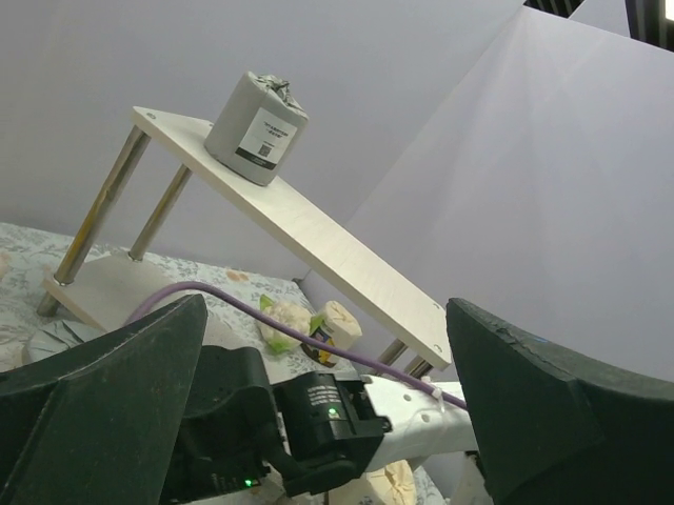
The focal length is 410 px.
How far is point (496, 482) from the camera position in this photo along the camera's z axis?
0.345ft

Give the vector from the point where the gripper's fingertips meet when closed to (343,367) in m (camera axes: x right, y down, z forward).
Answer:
(0.039, 0.263, 0.892)

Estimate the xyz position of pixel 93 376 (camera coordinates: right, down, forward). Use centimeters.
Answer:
(-4.6, 2.4, 8.0)

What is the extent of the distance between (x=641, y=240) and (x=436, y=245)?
0.42 m

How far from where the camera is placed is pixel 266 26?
0.77 m

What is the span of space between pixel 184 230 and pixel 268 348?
33.0 cm

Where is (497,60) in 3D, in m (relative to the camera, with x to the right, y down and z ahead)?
(0.432, -0.502, 1.048)

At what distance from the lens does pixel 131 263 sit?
732 millimetres

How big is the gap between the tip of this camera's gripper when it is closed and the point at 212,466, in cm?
20.7

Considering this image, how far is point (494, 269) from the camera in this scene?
94.0 centimetres

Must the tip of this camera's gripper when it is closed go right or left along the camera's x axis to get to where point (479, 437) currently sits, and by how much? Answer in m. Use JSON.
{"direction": "right", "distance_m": 0.044}

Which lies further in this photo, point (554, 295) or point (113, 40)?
point (554, 295)

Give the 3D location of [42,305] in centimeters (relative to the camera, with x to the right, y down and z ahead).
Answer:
(-42.7, 7.4, 60.9)

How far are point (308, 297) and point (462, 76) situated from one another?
0.77 m

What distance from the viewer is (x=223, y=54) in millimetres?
759

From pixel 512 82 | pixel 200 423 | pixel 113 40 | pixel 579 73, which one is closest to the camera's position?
pixel 200 423

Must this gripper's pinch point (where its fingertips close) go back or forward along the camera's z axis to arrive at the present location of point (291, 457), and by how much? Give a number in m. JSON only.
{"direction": "forward", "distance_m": 0.150}

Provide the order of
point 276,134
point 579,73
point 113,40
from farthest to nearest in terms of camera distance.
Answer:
point 579,73 > point 113,40 > point 276,134

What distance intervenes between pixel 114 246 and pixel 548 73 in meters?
1.05

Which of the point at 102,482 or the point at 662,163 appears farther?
the point at 662,163

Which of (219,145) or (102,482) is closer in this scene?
(102,482)

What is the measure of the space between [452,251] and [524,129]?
0.33m

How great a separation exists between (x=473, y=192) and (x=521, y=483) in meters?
0.99

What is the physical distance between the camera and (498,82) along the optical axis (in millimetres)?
1031

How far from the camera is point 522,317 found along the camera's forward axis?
882 millimetres

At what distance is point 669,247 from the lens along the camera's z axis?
740mm

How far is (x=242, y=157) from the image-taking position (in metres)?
0.54
